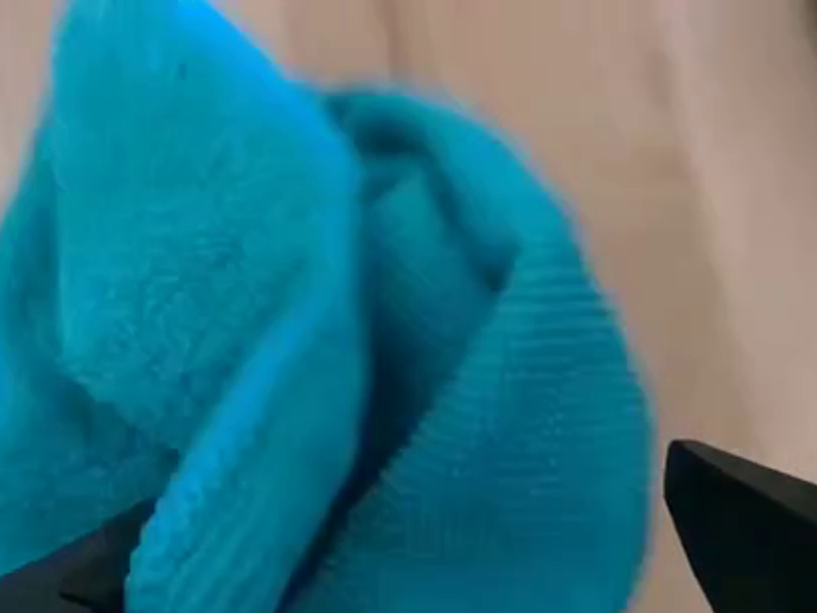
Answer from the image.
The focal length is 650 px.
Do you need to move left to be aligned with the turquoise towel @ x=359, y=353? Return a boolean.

true

